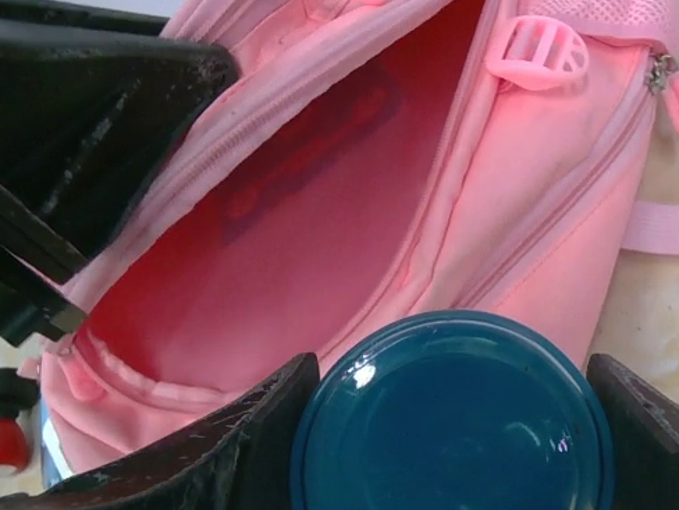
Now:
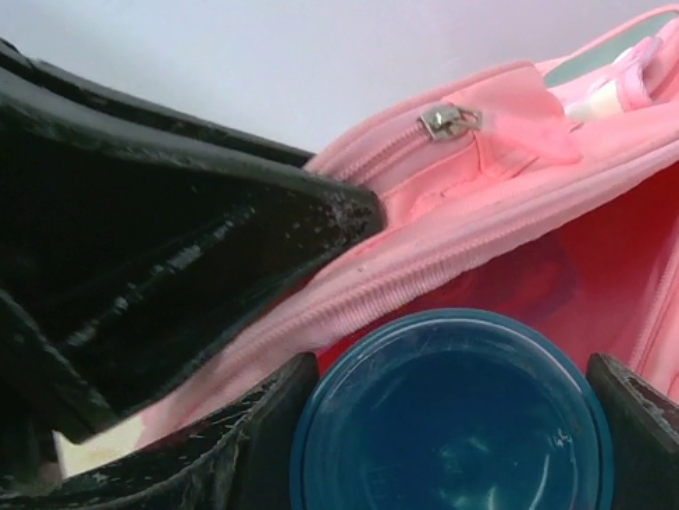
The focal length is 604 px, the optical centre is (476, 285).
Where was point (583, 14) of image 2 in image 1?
out of view
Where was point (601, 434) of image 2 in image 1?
on the gripper
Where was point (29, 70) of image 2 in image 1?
moved
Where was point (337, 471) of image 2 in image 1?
moved
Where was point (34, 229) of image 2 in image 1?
moved
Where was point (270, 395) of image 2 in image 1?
on the gripper
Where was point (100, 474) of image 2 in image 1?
on the gripper
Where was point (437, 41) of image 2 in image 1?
out of view
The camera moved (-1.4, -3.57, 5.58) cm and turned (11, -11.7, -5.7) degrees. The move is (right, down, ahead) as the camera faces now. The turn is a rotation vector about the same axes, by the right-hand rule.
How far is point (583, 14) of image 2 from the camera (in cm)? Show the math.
In image 1: out of view, so can't triangulate
Estimated depth ≈ 47.4 cm
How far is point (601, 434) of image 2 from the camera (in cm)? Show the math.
In image 1: it moves with the camera, so can't triangulate
Estimated depth ≈ 11.7 cm
